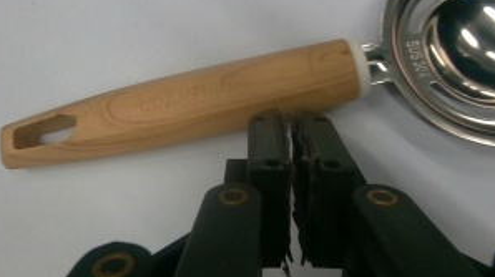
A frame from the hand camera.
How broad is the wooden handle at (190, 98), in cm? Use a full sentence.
To fit around the wooden handle at (190, 98), the fingers should spread 2.1 centimetres.
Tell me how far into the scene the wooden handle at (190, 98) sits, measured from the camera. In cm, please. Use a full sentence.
The wooden handle at (190, 98) has a depth from the camera of 11.2 centimetres.
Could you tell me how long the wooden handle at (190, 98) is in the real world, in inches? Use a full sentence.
The maximum extent of the wooden handle at (190, 98) is roughly 4.7 inches.
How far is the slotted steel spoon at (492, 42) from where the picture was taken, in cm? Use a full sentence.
The slotted steel spoon at (492, 42) has a depth from the camera of 12.2 centimetres.
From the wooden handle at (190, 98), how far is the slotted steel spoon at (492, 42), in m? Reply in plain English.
Straight-line distance, the wooden handle at (190, 98) to the slotted steel spoon at (492, 42): 0.104 metres.
